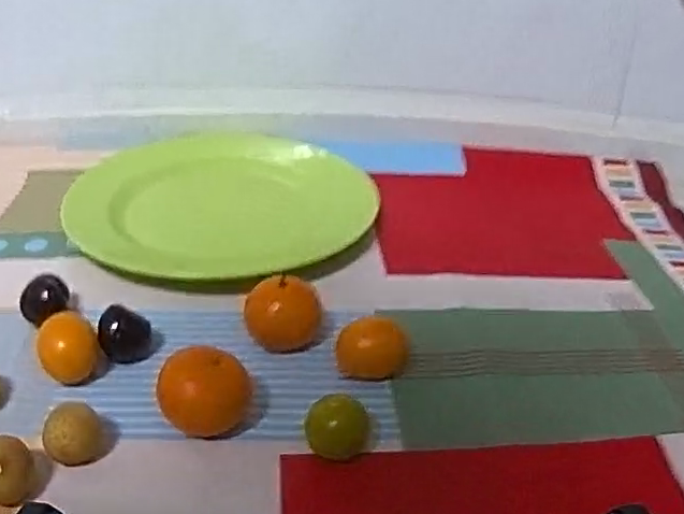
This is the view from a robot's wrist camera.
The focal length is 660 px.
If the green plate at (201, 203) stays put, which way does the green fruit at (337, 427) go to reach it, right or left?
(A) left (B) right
A
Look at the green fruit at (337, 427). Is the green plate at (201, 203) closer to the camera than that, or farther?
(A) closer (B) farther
B
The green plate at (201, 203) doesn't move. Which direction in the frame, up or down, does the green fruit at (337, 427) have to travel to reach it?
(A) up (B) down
A
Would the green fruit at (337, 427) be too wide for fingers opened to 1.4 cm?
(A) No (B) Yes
B
